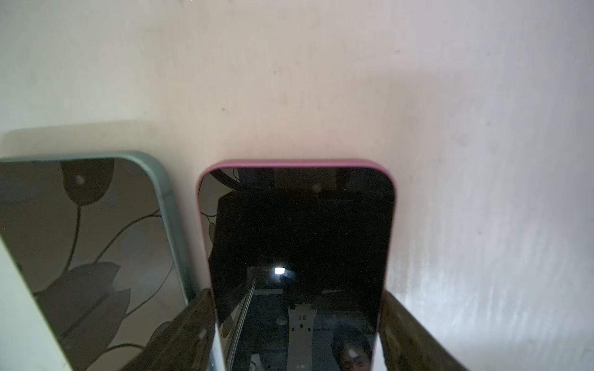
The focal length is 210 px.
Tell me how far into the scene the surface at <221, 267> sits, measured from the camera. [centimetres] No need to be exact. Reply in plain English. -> The surface at <221, 267> sits 8 centimetres from the camera.
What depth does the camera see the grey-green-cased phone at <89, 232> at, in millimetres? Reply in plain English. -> The range from the camera to the grey-green-cased phone at <89, 232> is 83 millimetres.
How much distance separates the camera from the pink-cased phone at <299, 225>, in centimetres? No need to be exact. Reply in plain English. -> The pink-cased phone at <299, 225> is at a depth of 8 centimetres.
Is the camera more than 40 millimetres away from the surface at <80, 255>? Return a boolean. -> True
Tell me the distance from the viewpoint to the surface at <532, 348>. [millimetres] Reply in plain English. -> In this image, the depth of the surface at <532, 348> is roughly 103 millimetres.
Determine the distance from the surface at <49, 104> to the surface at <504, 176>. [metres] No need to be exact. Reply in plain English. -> The actual distance between the surface at <49, 104> and the surface at <504, 176> is close to 0.17 metres.
